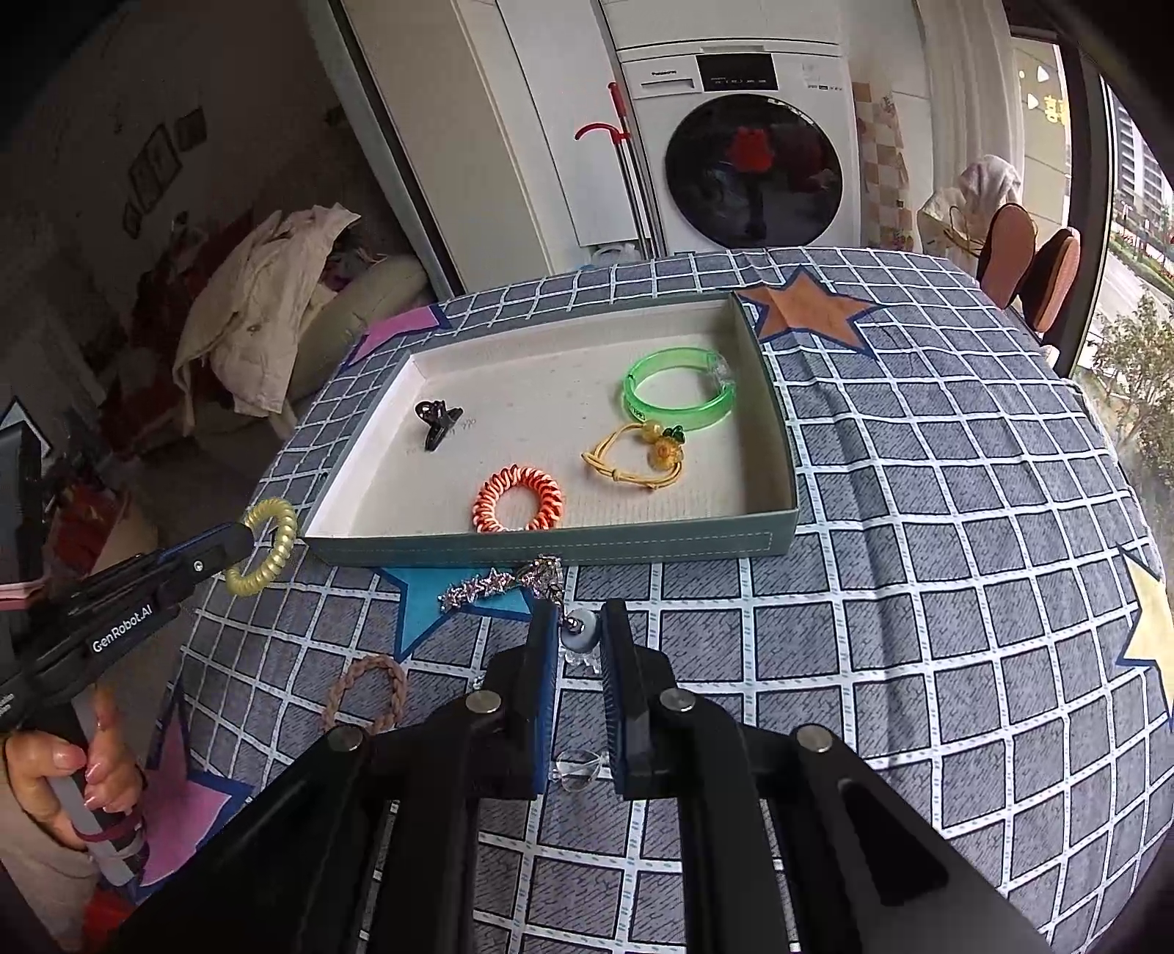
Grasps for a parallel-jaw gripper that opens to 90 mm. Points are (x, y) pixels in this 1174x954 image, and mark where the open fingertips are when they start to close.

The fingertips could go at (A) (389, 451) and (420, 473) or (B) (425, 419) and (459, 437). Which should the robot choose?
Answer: B

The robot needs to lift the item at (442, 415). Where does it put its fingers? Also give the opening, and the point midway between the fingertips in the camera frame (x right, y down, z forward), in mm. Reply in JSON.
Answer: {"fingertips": [[416, 457], [468, 400]], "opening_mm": 64, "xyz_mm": [-100, -56, 330]}

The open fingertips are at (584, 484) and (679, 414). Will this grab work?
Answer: Yes

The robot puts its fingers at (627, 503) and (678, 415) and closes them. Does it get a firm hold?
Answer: Yes

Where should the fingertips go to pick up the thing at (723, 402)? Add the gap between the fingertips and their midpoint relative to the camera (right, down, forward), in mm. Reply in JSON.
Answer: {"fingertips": [[615, 398], [739, 419]], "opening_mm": 86, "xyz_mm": [63, -60, 279]}

